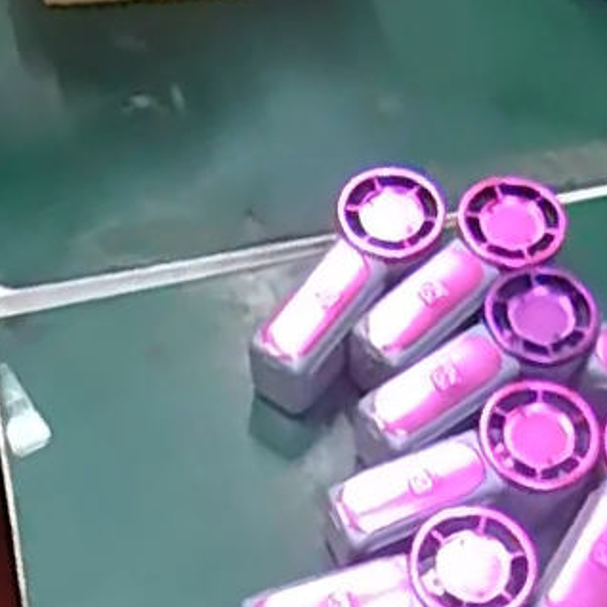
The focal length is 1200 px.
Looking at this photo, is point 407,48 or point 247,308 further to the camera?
point 407,48

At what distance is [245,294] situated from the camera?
47.5 cm

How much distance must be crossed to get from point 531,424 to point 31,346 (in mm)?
196

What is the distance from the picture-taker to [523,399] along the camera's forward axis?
0.408 meters

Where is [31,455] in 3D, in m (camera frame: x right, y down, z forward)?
(-0.100, 0.056, 0.439)

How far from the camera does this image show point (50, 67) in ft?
1.786

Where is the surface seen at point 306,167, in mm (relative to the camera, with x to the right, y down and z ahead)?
(1, -56, 504)

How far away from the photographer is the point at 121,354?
1.517 feet

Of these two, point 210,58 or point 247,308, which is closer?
point 247,308

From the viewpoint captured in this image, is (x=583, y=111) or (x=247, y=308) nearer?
(x=247, y=308)

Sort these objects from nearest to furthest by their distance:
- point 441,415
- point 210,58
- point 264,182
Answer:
point 441,415 < point 264,182 < point 210,58

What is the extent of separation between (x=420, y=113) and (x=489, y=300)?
12.7 cm

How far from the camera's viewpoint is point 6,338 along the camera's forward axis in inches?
18.53

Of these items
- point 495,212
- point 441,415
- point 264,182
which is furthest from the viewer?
point 264,182

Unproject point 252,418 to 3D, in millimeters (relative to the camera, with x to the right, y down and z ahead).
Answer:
(-19, 43, 450)

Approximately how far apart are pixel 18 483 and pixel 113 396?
0.161 ft

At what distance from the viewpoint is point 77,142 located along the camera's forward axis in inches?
21.52

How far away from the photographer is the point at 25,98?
1.750 ft

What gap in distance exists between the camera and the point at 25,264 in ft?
1.562

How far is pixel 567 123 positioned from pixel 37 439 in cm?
27.6

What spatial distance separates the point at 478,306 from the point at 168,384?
12.0 centimetres

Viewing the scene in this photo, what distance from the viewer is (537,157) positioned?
524mm

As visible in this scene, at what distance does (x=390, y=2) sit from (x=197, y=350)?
0.663ft
